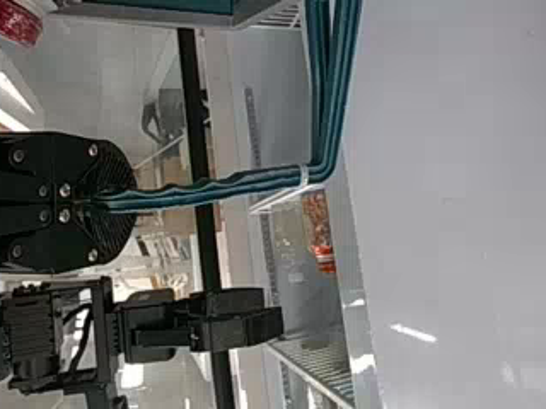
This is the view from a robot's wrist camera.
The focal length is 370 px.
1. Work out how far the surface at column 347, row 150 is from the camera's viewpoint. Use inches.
Approx. 12.9 inches.
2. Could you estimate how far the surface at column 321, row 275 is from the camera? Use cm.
Approx. 58.3 centimeters.
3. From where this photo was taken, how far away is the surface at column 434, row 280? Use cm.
Approx. 33.7 centimeters.
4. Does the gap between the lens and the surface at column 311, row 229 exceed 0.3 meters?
Yep.
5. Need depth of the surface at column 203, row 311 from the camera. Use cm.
Approx. 34.4 centimeters.
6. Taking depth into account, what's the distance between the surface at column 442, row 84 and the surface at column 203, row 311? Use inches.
Approx. 12.4 inches.
